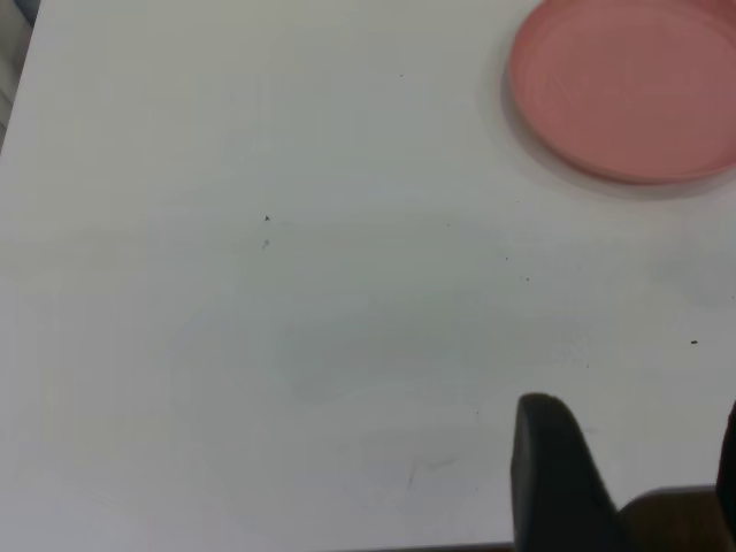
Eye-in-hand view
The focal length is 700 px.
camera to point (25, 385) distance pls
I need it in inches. 18.1 in
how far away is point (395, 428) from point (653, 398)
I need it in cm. 15.8 cm
